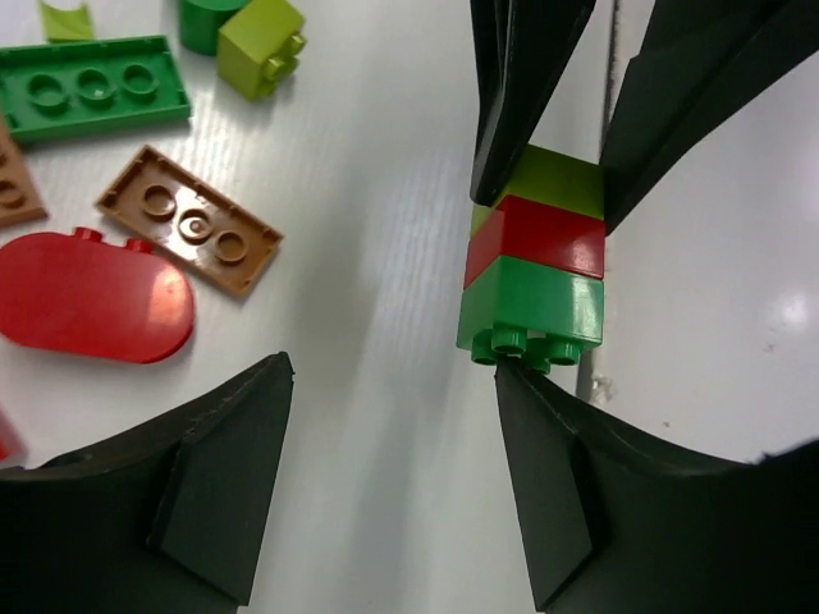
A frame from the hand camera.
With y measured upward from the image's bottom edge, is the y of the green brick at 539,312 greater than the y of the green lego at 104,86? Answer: No.
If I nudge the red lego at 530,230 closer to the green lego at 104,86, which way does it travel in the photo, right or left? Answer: Left.
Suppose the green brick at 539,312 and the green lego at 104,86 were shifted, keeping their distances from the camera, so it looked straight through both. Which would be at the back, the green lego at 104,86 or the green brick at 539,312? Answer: The green lego.
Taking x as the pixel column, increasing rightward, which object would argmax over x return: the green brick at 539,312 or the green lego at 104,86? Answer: The green brick.
